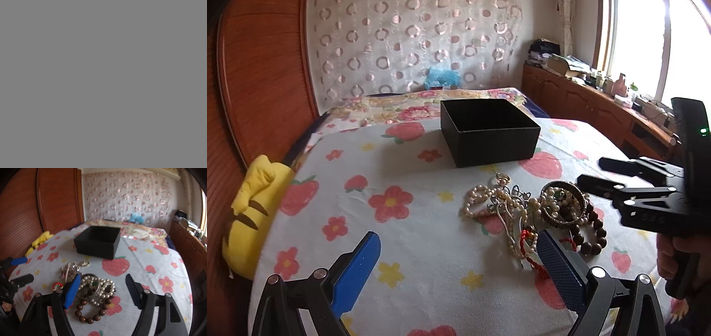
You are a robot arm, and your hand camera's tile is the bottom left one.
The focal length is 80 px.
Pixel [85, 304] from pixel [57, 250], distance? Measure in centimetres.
approximately 25.2 centimetres
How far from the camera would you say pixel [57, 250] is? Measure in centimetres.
approximately 29.2 centimetres
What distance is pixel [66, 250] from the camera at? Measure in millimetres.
approximately 287 millimetres
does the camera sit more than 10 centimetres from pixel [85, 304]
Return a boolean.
true
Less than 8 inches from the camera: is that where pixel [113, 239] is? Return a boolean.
false
